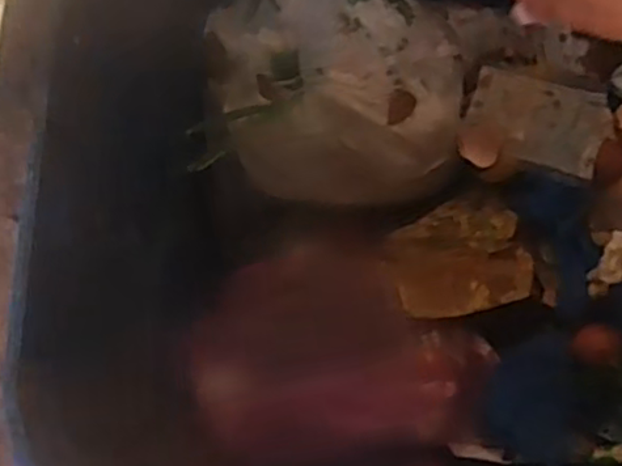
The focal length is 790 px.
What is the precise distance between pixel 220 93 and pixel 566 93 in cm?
32.3

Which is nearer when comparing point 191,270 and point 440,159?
point 191,270

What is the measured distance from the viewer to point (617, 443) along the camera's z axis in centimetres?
68.0

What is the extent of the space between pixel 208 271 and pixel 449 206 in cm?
26.8

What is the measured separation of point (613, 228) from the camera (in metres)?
0.724

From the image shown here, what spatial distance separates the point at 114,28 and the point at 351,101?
0.274 meters

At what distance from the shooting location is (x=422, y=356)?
2.237ft

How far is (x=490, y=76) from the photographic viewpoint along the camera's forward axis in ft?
2.481

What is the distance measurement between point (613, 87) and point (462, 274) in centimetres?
22.8

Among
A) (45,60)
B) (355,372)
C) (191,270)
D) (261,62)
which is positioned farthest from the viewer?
(261,62)

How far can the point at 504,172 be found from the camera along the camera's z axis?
76.2cm

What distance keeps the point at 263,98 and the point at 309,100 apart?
0.049 metres

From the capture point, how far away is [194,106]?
0.689 meters

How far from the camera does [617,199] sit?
2.296ft

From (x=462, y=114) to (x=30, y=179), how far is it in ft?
1.605

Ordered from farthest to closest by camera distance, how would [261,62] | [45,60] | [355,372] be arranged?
1. [261,62]
2. [355,372]
3. [45,60]

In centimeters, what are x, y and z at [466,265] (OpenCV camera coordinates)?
(14.7, 3.0, 73.8)

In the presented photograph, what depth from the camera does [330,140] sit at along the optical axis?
736 millimetres

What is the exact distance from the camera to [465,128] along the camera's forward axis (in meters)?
0.751

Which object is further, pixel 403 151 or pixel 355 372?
pixel 403 151

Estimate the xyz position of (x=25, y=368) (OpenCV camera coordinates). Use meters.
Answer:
(-0.129, 0.061, 0.365)

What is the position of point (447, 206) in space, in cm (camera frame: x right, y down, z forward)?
(14.2, -2.8, 81.5)
